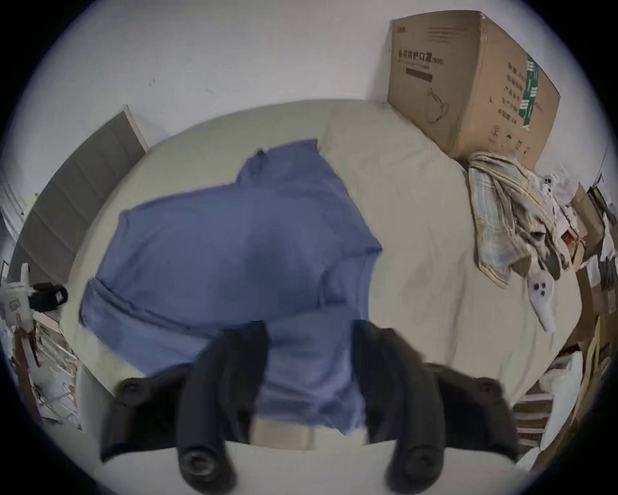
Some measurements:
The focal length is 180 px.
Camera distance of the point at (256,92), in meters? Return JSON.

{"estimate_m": 0.682}

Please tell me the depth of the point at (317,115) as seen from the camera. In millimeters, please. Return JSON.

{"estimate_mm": 560}

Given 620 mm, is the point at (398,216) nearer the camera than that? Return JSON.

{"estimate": true}

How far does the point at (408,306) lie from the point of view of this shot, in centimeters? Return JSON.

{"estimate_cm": 19.9}

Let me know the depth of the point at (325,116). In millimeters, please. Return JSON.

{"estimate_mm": 548}

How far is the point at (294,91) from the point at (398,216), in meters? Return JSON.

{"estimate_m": 0.868}

